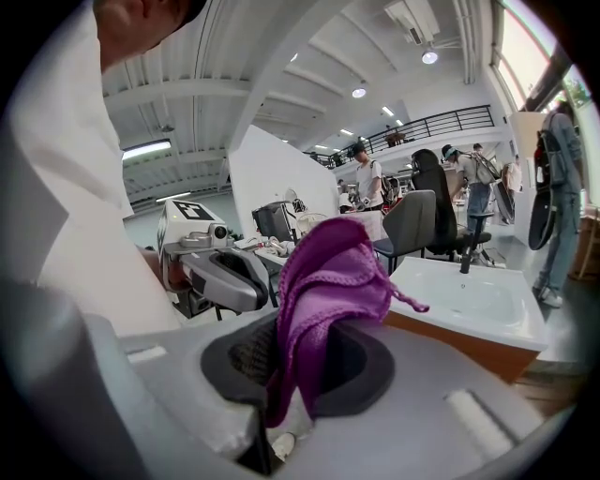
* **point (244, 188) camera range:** 2.8 metres
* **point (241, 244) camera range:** 2.3 metres
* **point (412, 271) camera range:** 0.6 metres
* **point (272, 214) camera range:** 2.6 metres
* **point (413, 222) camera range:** 0.8 metres
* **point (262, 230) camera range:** 2.8 metres
